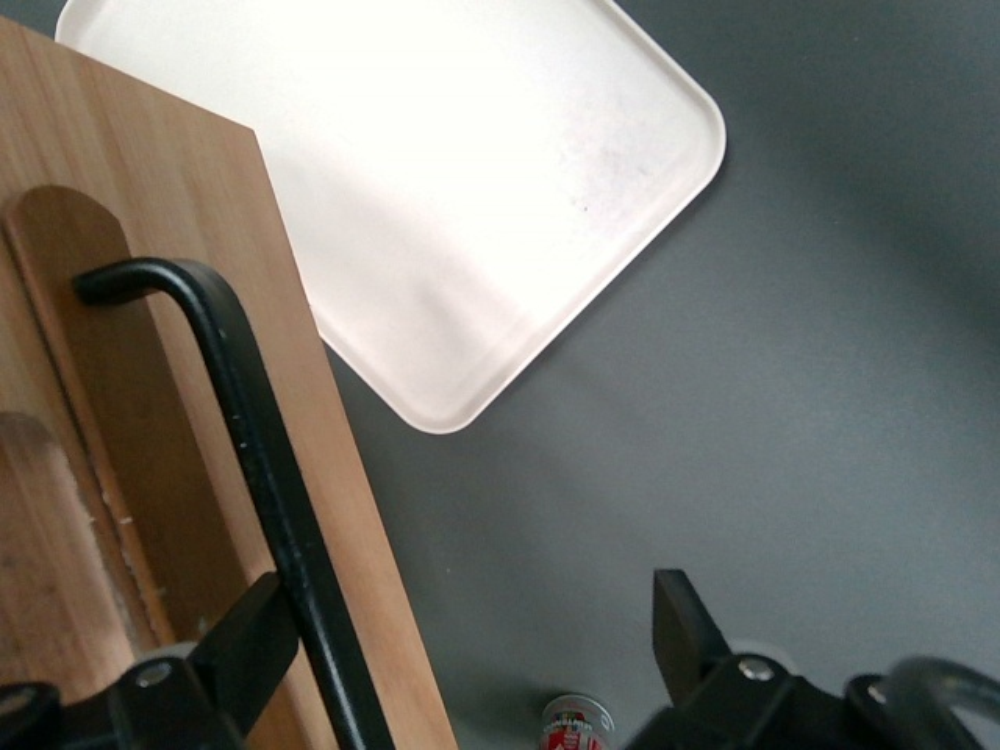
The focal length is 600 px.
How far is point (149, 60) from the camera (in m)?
0.401
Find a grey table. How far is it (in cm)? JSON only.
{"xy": [813, 391], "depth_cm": 36.1}
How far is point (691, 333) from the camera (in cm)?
36.9
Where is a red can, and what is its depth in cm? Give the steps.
Position in the image: (575, 725)
Edges: (542, 721), (613, 721)
Span in the image = 613 - 542 = 71 px
Real span ≈ 5.1 cm
Distance = focal length * real span / span in the image = 600 * 5.1 / 71 = 43.1 cm
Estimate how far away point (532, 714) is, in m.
0.442
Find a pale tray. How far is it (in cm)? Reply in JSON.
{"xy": [453, 172], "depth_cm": 37.6}
